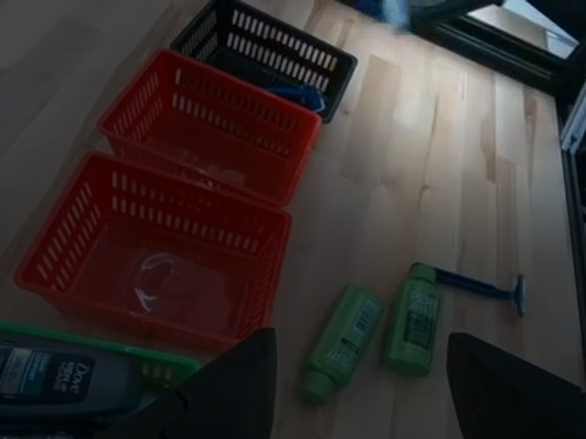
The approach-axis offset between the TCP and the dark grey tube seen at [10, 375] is 11cm.
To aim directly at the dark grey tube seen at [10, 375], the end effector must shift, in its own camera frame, down.
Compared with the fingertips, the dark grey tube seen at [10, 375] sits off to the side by 17cm to the left.
